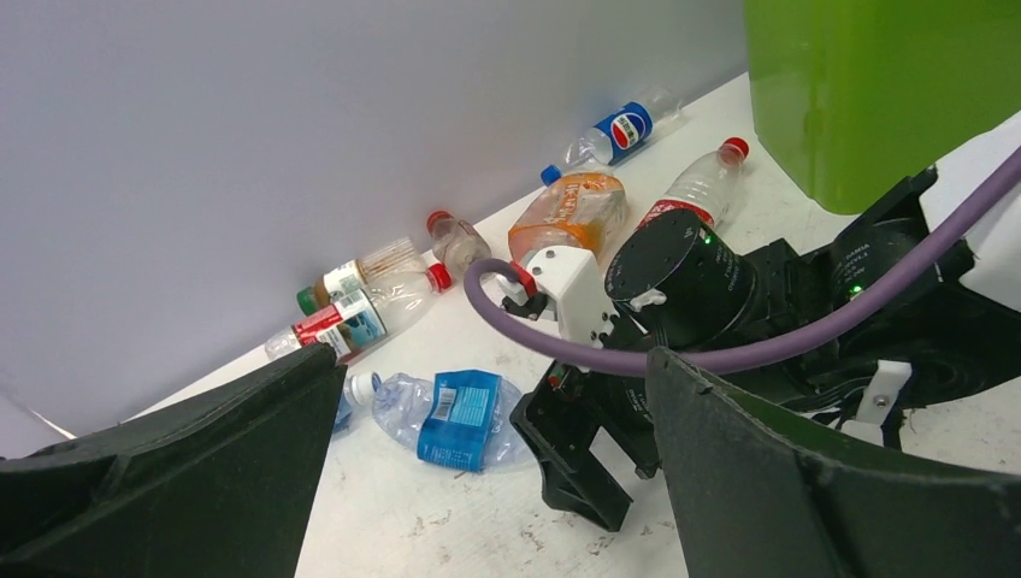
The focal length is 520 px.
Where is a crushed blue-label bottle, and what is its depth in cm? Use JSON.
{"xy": [455, 428], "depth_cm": 46.9}
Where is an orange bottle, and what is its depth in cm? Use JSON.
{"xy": [576, 213], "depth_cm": 59.8}
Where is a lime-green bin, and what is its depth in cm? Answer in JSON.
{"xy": [884, 77], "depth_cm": 43.0}
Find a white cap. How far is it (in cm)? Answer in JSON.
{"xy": [363, 382], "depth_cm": 53.1}
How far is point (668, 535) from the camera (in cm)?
37.2
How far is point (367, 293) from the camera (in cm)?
66.9
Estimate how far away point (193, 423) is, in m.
0.086
